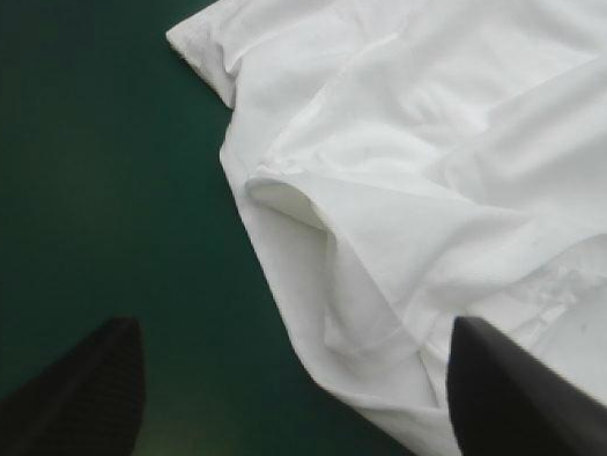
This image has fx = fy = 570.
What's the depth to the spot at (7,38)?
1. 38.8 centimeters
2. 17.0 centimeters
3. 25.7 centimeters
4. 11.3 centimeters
1
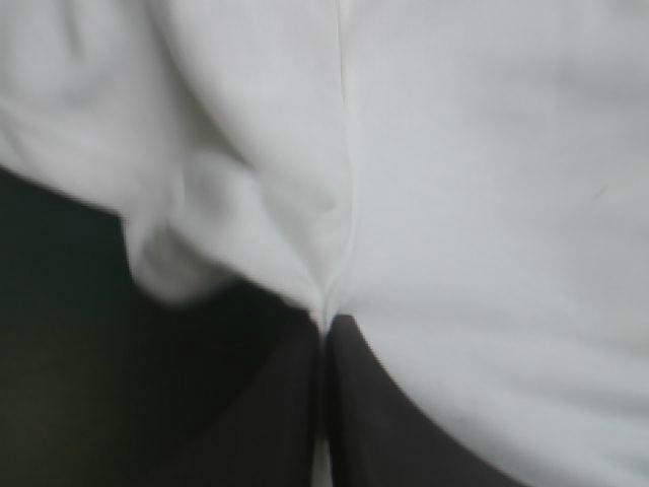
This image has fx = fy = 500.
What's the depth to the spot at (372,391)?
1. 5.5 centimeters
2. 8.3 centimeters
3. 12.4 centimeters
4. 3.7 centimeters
2
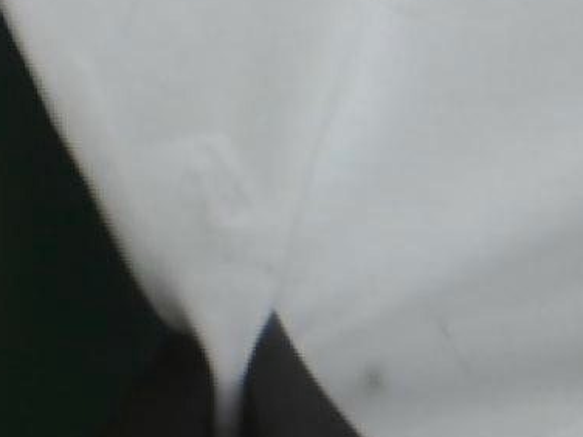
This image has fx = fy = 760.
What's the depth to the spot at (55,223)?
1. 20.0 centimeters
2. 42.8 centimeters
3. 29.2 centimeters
1
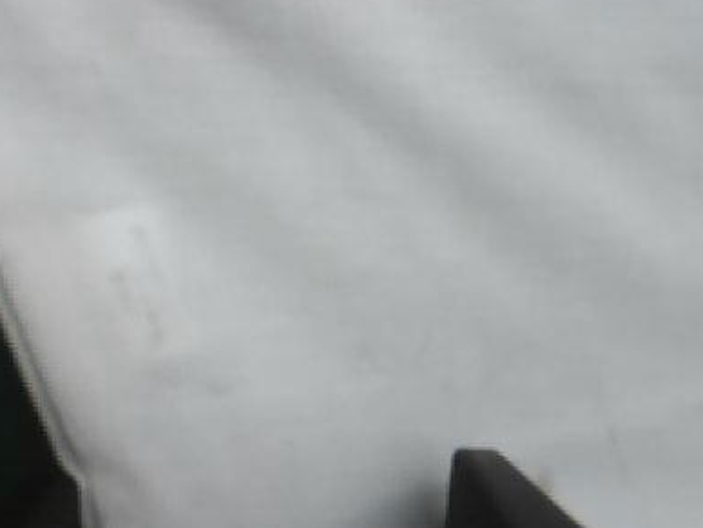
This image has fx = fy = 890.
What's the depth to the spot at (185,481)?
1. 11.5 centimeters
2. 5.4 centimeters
1
